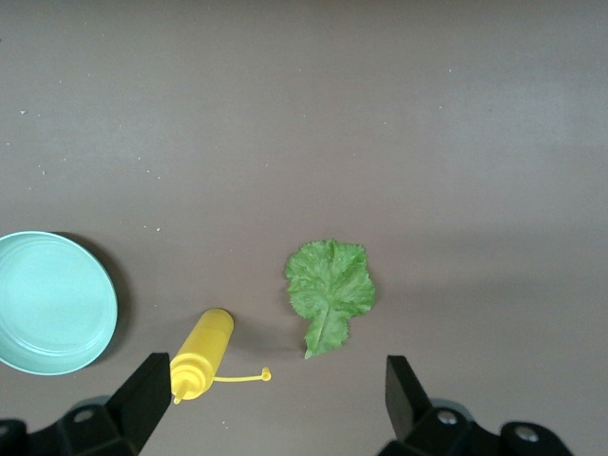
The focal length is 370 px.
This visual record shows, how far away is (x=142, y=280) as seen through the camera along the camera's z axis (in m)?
0.50

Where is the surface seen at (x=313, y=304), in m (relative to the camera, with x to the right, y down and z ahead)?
(0.010, 0.101, 0.495)

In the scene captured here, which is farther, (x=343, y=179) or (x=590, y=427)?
(x=590, y=427)

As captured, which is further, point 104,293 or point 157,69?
point 104,293

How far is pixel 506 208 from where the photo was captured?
489mm

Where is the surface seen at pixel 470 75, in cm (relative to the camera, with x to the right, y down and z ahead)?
(20.8, -19.6, 46.3)

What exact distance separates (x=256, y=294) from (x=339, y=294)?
11.3 centimetres

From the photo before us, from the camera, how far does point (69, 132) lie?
470 millimetres

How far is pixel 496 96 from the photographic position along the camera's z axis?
0.47 meters

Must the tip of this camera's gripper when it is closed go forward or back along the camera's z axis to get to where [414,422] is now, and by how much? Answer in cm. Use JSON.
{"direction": "back", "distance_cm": 5.2}

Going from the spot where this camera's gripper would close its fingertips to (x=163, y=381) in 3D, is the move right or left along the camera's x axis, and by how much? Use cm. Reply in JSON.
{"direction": "left", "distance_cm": 4.5}

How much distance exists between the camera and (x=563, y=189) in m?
0.48

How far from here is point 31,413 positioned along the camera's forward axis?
53.2cm

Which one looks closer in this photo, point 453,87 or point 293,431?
point 453,87

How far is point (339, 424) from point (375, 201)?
0.33 m

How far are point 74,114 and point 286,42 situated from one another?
0.29 m

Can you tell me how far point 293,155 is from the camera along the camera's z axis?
476 mm

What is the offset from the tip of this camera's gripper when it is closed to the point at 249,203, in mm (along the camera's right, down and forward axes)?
(-64, -94, 322)

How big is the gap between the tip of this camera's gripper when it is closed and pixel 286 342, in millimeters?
367

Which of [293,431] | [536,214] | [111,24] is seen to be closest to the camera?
[111,24]

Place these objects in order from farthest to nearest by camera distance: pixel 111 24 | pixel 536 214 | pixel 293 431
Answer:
1. pixel 293 431
2. pixel 536 214
3. pixel 111 24

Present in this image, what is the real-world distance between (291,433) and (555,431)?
391 mm

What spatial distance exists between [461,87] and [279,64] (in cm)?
23.2

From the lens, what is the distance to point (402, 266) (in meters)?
0.50

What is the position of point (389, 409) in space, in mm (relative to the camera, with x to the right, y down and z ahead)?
(32, 69, 140)

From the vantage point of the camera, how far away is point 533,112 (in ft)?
1.54

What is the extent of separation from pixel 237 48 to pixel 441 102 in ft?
0.87
